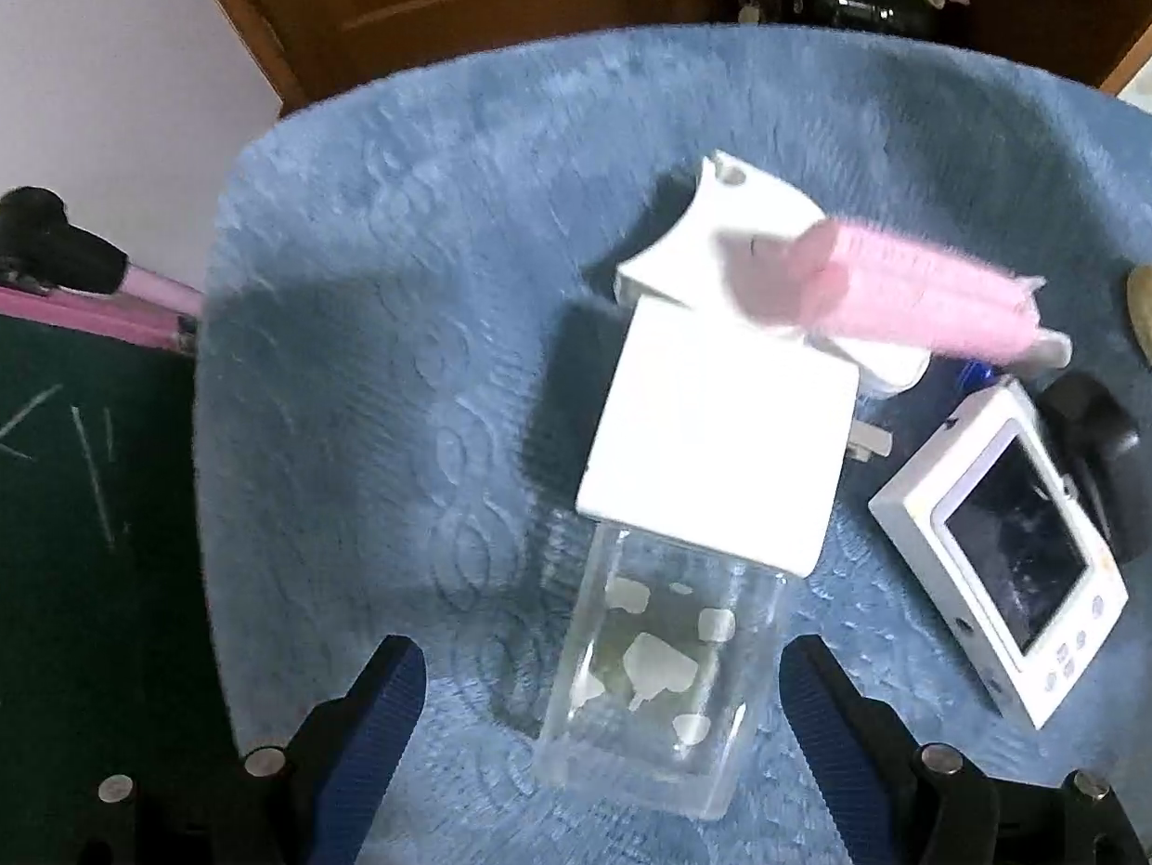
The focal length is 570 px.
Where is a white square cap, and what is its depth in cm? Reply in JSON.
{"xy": [717, 451], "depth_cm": 12.1}
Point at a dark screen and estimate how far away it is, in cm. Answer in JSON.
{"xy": [1014, 553], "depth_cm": 12.1}
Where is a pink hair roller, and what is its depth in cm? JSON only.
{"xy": [902, 293], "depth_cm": 10.9}
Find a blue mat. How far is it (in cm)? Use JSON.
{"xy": [373, 265], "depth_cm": 15.8}
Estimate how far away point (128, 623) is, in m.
0.218
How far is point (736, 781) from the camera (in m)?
0.135
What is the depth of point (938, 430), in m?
0.136
